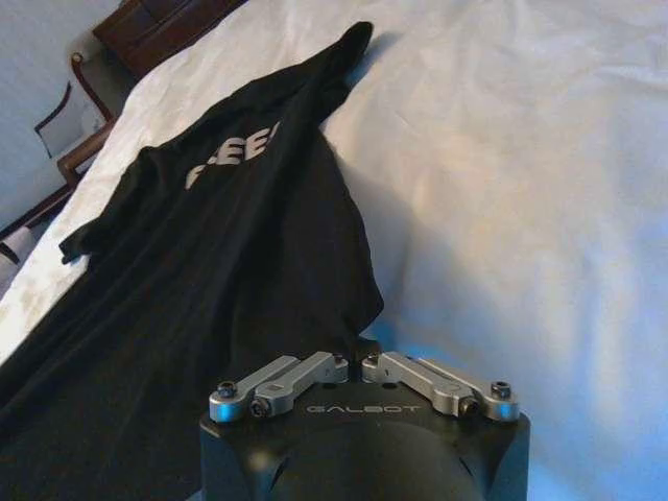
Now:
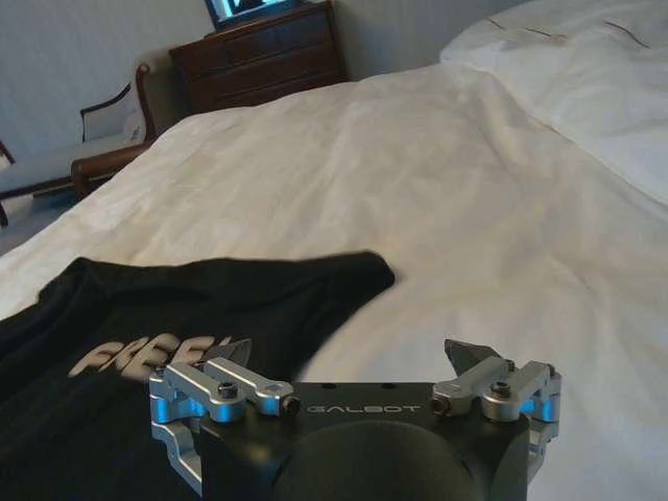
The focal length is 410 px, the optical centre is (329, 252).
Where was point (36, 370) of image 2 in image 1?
[132, 239]
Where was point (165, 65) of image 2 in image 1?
[95, 47]
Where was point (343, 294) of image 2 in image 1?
[336, 90]
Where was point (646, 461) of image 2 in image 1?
[559, 55]
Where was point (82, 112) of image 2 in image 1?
[37, 129]
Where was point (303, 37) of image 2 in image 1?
out of view
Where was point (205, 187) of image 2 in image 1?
[190, 104]
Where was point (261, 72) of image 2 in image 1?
[189, 19]
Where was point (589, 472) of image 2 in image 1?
[527, 80]
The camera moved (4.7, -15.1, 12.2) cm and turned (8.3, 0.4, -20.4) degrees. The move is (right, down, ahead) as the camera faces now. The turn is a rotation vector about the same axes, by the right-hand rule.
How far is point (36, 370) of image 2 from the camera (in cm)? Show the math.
In image 1: (132, 239)
Lens distortion: small
With the camera's turn undone = (132, 239) rotated by (-8.3, -0.4, 20.4) degrees = (136, 229)
Shift in y = 229 - 370 = -141 px
Pixels from centre = 229 - 252 = -23 px
Depth = (focal length * move down - pixels from centre * move ahead) / shift = (410 * (-15.1) - (-23) * 12.2) / (-141) = (-6191 - (-280.6)) / (-141) = -5910.4 / (-141) = 41.9 cm
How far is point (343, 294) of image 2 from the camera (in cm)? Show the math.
In image 1: (336, 90)
Lens distortion: small
With the camera's turn undone = (336, 90) rotated by (-8.3, -0.4, 20.4) degrees = (376, 166)
Shift in y = 166 - 294 = -128 px
Pixels from centre = 166 - 252 = -86 px
Depth = (focal length * move down - pixels from centre * move ahead) / shift = (410 * (-15.1) - (-86) * 12.2) / (-128) = (-6191 - (-1049.2)) / (-128) = -5141.8 / (-128) = 40.2 cm
